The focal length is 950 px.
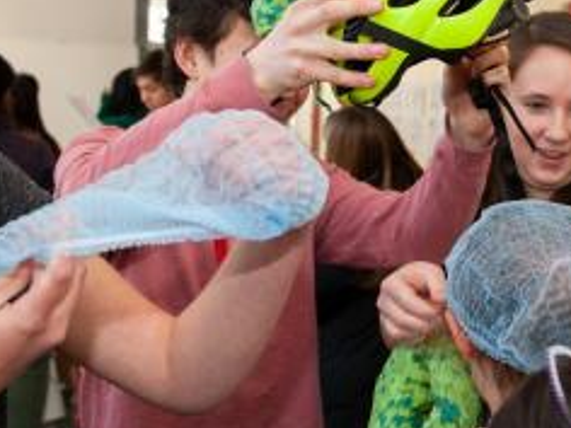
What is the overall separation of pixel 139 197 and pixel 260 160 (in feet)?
0.42

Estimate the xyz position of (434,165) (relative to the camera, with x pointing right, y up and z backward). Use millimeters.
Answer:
(226, 73, -1426)

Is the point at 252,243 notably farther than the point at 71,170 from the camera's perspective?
No

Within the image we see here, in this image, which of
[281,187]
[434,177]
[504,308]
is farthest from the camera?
[434,177]

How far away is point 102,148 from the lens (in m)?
1.36

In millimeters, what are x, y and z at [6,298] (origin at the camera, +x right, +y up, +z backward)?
(-272, -82, -1007)

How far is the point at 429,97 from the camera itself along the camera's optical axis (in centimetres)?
634

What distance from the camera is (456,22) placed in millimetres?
1110

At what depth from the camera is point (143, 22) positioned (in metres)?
8.10

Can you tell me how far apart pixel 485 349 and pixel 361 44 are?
44cm

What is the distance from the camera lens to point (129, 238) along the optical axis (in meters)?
1.01

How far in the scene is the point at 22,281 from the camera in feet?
3.36

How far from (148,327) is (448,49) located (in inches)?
19.4

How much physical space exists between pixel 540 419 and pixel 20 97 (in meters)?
3.89

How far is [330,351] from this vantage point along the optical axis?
6.89 feet

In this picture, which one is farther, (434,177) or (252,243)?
(434,177)

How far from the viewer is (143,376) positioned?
1.18 meters

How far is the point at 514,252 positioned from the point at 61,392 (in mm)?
4279

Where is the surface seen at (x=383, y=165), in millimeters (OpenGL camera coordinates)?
(277, 136, -2665)

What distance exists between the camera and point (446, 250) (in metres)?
1.51

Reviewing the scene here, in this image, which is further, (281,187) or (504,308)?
(504,308)

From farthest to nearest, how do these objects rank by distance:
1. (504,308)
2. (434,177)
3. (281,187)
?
(434,177) → (504,308) → (281,187)

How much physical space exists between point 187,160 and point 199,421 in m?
0.55
